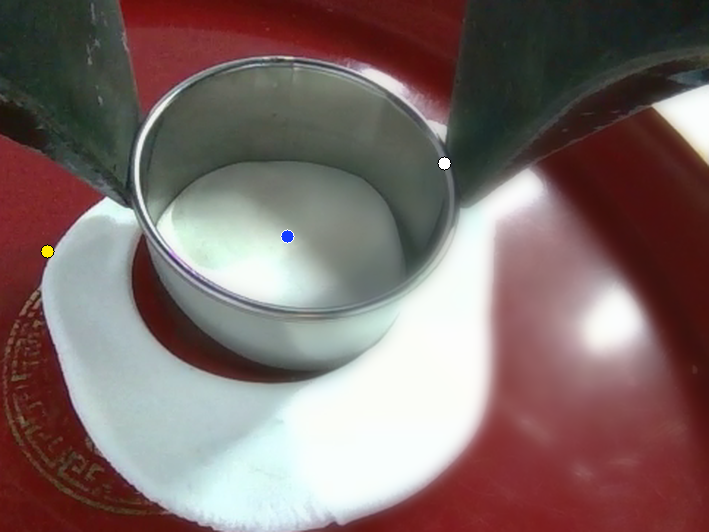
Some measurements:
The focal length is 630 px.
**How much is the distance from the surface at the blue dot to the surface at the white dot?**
The distance separating the surface at the blue dot and the surface at the white dot is roughly 4 cm.

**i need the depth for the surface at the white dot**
The image puts the surface at the white dot at a depth of 14 cm.

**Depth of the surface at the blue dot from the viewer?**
The depth at the surface at the blue dot is 16 cm.

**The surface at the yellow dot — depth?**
The depth at the surface at the yellow dot is 15 cm.

